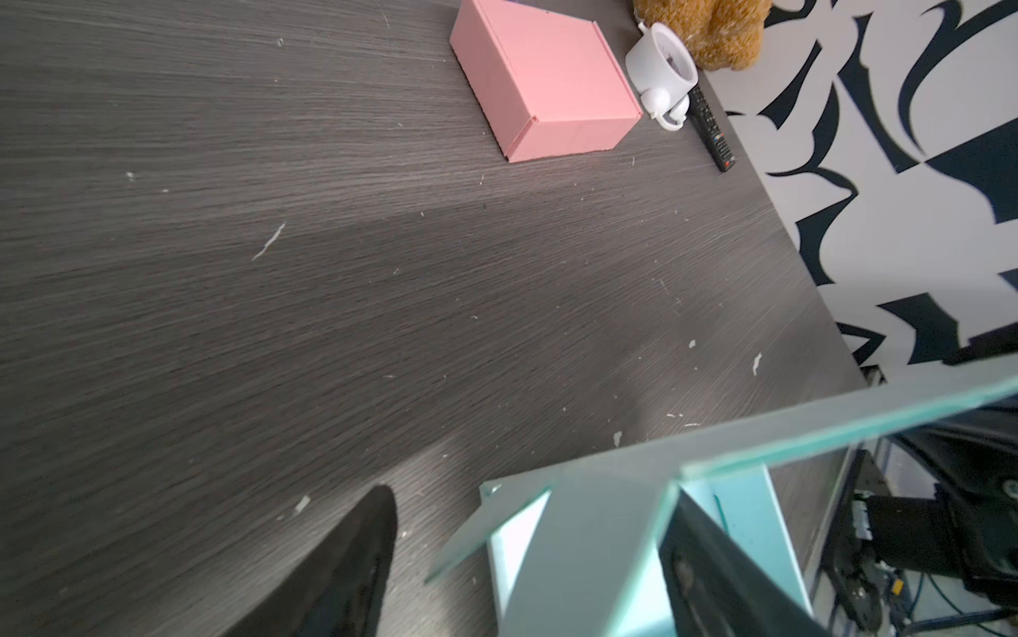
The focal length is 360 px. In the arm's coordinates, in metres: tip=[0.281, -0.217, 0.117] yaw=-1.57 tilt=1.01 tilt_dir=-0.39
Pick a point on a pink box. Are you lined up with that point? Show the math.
Pink box: pixel (549, 85)
Spot straight below the gripper: (410, 497)
Offset right in the image ≈ 0.059 m
Offset up in the image ≈ 0.266 m
Image right, in the arm's axes = (cos(yaw), sin(yaw)) = (cos(-1.57), sin(-1.57)) = (0.001, -1.000)
Image up, in the arm's axes = (-sin(yaw), cos(yaw)) = (1.000, 0.001)
Move = offset right × image right + offset up × image up = 0.059 × (0.001, -1.000) + 0.266 × (1.000, 0.001) = (0.266, -0.059) m
Goal = tip + move = (0.281, -0.217) + (0.266, -0.059) = (0.547, -0.276) m
Distance to move = √(0.266² + (-0.059)²) = 0.272 m
Lined up (within 0.02 m)? 0.272 ≥ 0.02, so no
